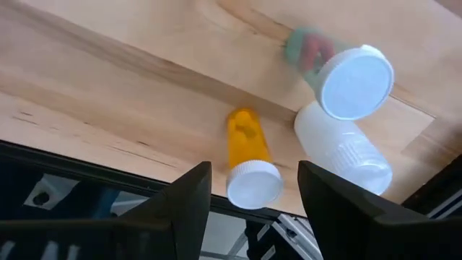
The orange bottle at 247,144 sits 128 mm from the camera.
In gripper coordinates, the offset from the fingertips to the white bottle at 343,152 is 44 mm to the right, 4 mm up and 11 mm forward.
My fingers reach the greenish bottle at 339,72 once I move 26 mm to the right, 46 mm up and 12 mm back.
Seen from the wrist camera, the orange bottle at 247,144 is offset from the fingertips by 4 mm to the left.
